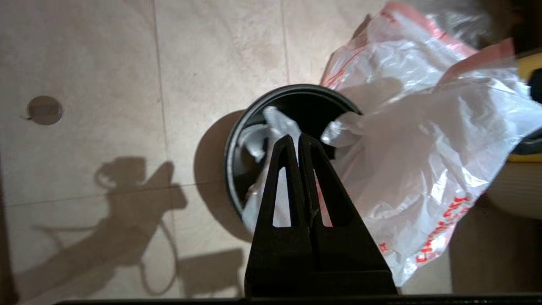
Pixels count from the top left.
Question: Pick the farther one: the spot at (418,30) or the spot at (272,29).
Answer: the spot at (272,29)

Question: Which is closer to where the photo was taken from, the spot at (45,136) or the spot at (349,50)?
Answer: the spot at (45,136)

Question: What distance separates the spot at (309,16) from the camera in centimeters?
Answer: 73.6 cm

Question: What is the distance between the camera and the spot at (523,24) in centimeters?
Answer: 79.9 cm

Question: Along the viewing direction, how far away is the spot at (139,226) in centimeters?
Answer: 61.8 cm

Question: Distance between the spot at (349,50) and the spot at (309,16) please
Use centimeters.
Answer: 15.4 cm

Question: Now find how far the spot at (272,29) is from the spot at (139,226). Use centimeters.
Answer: 57.6 cm

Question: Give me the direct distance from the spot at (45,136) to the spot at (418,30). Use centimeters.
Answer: 82.4 cm

